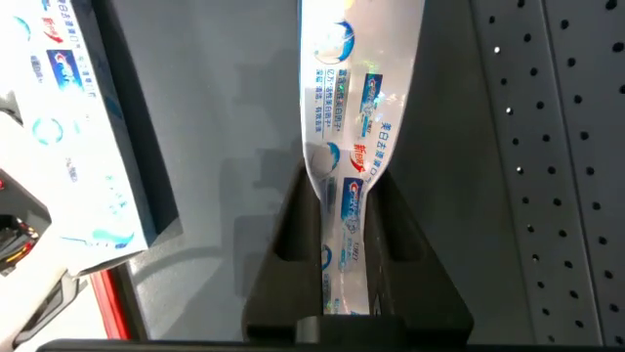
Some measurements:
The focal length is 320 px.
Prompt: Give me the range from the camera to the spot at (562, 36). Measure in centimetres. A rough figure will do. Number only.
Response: 21

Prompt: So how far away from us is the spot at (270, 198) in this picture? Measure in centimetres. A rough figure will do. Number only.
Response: 20

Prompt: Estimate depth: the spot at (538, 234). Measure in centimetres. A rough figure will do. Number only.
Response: 25

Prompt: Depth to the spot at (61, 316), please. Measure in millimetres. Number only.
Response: 171

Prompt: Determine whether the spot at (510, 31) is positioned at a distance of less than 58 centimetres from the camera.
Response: yes

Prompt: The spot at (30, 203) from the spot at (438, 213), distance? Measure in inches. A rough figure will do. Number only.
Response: 10

